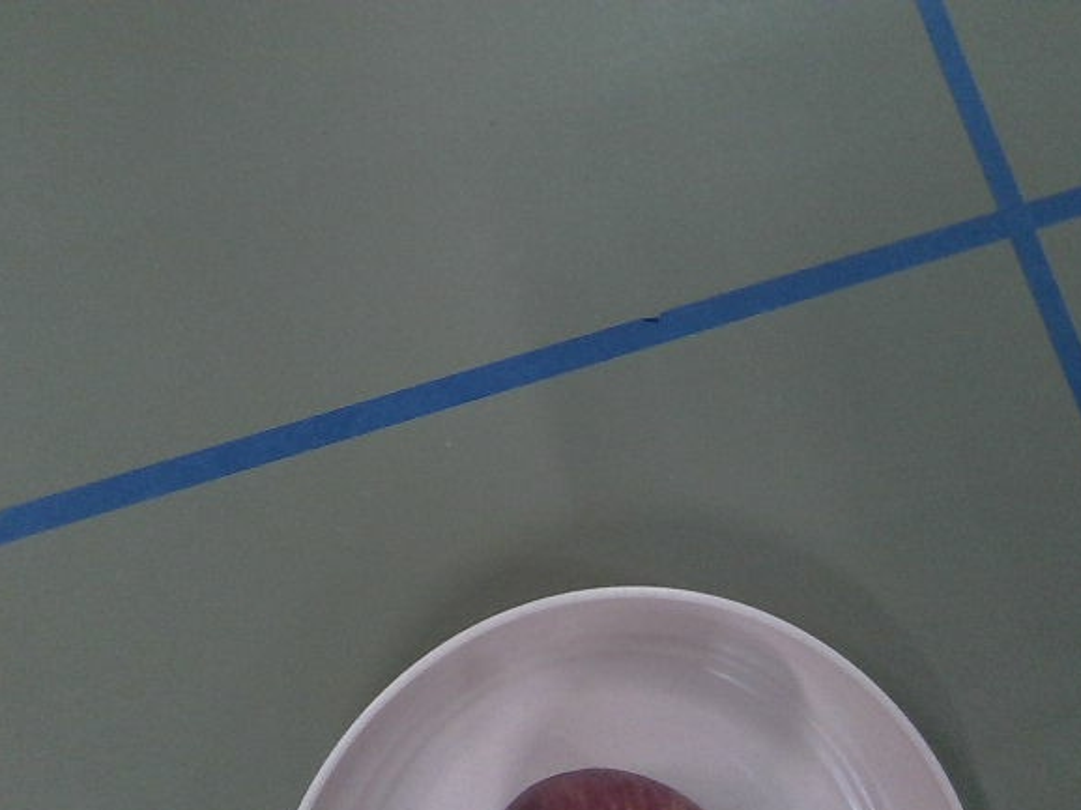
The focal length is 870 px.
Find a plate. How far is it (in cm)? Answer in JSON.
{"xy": [689, 691], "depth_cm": 25.7}
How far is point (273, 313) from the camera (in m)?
0.27
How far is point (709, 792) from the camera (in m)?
0.26
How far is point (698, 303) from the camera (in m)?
0.28
